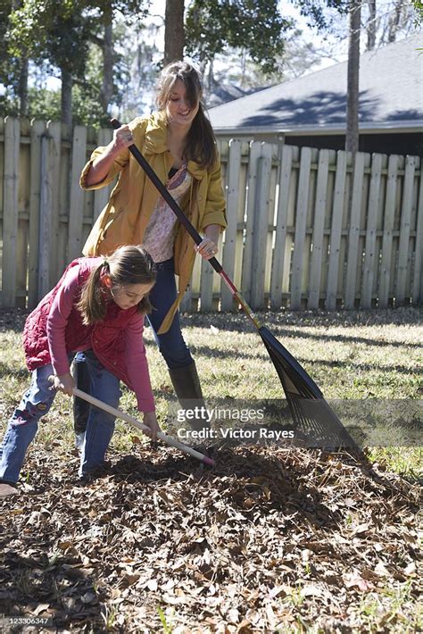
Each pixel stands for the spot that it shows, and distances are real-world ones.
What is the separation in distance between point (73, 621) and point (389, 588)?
1128 millimetres

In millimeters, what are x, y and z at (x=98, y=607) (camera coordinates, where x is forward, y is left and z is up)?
(2572, 391, -1007)

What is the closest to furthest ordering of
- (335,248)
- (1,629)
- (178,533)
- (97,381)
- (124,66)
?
(1,629)
(178,533)
(97,381)
(335,248)
(124,66)

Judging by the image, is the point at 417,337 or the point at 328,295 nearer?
the point at 417,337

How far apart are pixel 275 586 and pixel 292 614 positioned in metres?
0.20

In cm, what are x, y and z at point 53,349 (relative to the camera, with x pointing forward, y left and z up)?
(334, 71, -15)

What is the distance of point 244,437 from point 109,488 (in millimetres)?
990

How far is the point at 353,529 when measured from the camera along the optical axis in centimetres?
311

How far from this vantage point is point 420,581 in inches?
108

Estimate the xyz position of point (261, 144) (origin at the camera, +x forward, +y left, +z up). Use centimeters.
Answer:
(886, -60, 206)

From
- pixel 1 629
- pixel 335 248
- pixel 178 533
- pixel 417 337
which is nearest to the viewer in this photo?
pixel 1 629

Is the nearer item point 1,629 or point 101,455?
point 1,629

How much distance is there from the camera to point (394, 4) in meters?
12.6

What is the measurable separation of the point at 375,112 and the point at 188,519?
12.7 m

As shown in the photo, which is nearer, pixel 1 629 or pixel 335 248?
pixel 1 629

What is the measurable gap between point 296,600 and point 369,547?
51cm

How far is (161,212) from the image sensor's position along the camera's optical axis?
3.87m

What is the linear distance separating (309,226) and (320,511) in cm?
653

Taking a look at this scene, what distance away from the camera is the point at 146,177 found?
3676 millimetres

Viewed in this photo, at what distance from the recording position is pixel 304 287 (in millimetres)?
9516

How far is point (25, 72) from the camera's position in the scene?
2533 centimetres

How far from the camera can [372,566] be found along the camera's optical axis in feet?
9.36

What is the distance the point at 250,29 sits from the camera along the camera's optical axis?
1388 cm
